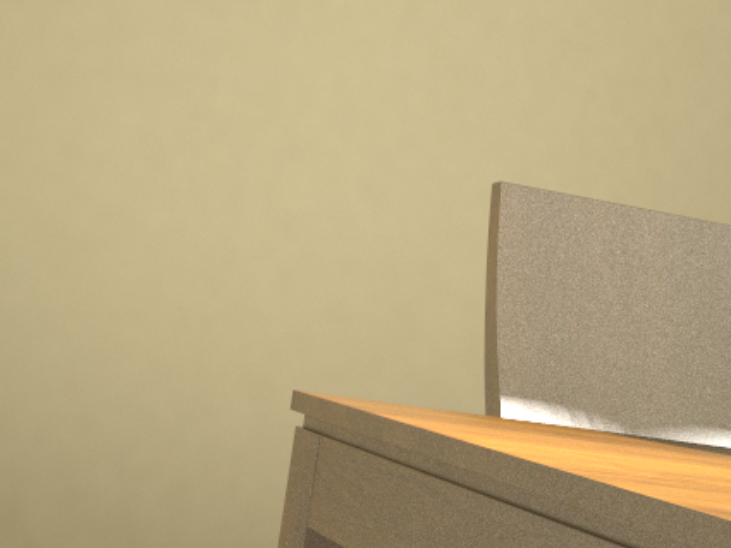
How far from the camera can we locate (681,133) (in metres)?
4.42

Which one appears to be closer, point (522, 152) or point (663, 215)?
point (663, 215)

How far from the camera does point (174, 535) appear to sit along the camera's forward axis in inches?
154

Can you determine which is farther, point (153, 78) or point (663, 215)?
point (153, 78)

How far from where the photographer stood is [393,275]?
162 inches

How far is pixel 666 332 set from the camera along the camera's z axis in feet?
5.27

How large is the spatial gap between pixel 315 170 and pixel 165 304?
535mm

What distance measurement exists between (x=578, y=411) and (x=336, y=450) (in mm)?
418

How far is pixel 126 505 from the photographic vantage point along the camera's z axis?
12.7 ft

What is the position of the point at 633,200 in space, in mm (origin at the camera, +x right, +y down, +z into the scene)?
(762, -212, 4370)

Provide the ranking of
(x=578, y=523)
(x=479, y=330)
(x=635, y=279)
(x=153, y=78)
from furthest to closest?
(x=479, y=330) > (x=153, y=78) > (x=635, y=279) > (x=578, y=523)

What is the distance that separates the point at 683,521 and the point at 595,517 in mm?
98

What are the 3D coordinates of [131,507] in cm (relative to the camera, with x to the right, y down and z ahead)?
(-60, 59, 388)

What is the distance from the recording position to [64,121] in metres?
3.80

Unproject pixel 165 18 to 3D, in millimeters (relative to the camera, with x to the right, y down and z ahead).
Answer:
(-513, -660, 3886)

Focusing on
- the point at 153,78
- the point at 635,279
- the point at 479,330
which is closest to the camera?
the point at 635,279

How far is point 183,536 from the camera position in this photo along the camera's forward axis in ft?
12.9

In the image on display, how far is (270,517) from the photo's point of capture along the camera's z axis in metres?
4.01

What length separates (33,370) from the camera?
379cm

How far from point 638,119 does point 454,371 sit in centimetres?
91

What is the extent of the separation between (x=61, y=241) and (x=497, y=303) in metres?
2.45

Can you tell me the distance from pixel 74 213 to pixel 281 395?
724mm

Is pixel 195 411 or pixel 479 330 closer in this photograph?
pixel 195 411
